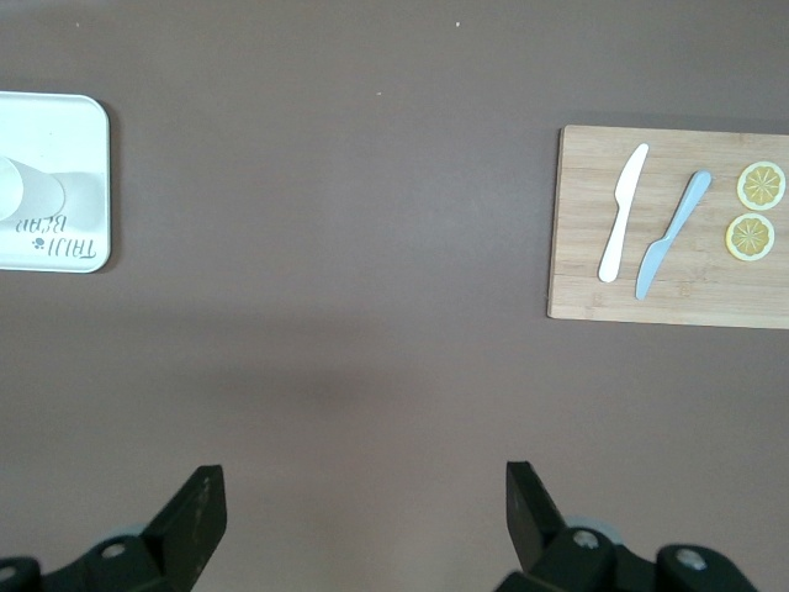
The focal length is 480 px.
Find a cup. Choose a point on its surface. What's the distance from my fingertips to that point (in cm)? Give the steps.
Where the fingertips would meet: at (366, 471), depth ≈ 16.4 cm
Cup: at (31, 194), depth ≈ 54.5 cm
Forward = object depth − fingertip depth = 54.5 − 16.4 = 38.1 cm
Right of the fingertips ≈ -41.1 cm
Down from the fingertips ≈ -17.9 cm
Distance = √(forward² + right² + down²) = √(38.1² + (-41.1)² + (-17.9)²) = 58.8 cm
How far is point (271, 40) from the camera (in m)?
0.585
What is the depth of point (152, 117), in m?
0.596
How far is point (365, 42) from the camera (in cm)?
58.4
